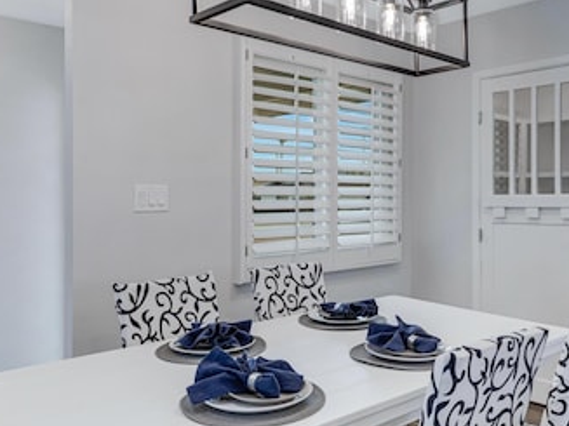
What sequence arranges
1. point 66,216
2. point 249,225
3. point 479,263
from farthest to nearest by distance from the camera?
point 479,263, point 249,225, point 66,216

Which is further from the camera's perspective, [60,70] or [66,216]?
[60,70]

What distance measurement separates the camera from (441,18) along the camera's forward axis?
12.9ft

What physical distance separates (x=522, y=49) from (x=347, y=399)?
2.88m

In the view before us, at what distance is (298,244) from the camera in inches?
135

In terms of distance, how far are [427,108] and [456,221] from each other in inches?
33.8

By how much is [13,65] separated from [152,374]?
3001 mm

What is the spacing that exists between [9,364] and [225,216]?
6.46ft

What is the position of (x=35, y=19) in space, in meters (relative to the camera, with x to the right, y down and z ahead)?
(-1.65, -1.30, 3.99)

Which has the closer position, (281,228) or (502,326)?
(502,326)

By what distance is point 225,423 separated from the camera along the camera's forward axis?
4.33ft

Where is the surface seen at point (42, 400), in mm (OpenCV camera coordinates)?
(-599, 470, 1509)

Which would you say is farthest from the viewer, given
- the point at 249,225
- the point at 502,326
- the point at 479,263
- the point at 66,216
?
the point at 479,263

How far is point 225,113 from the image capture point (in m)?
3.12

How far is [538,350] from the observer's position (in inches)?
51.2

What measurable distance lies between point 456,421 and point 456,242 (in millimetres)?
2930

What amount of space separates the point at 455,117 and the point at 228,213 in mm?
1800

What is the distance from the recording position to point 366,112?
12.7 ft

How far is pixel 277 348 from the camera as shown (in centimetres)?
196

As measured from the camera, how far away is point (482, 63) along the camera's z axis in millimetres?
3716

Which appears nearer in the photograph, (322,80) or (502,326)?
(502,326)

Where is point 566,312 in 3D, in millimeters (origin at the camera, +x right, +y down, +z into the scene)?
(1718, 604, 3344)

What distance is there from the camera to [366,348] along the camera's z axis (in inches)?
74.3
